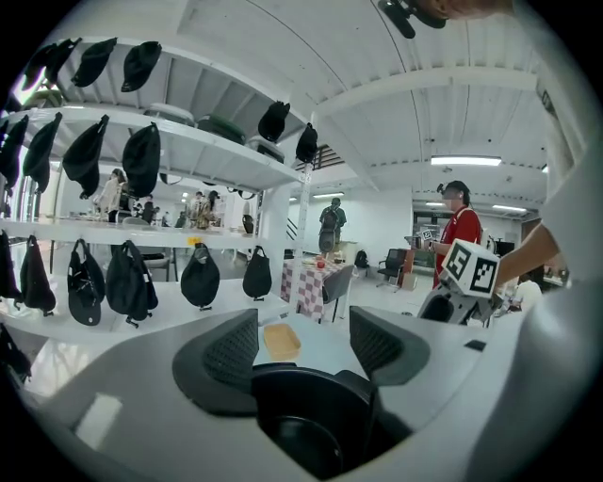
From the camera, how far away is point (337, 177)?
3.887 metres

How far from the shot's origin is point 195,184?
4.194 meters

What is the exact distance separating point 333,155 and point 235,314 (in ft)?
15.684

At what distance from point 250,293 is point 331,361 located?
1.552 ft

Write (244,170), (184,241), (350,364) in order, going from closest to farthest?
(350,364) < (184,241) < (244,170)

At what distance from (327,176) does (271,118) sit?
3.812m

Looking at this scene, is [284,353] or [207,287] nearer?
[284,353]

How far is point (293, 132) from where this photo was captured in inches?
37.82

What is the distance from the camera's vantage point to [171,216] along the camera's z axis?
11.181ft

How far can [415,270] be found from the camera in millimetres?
3899

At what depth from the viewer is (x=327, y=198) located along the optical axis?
16.050 feet

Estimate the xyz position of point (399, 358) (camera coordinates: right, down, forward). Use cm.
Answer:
(4.0, 4.9, 4.2)

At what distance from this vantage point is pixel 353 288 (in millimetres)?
3075

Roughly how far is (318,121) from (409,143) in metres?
1.670

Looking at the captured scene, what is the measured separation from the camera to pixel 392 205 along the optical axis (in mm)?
3725

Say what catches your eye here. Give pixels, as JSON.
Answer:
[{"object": "open pressure cooker", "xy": [310, 414]}]

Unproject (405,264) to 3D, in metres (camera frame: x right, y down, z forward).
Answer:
(2.577, 0.623, 3.167)

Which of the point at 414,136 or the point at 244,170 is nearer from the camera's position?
the point at 244,170
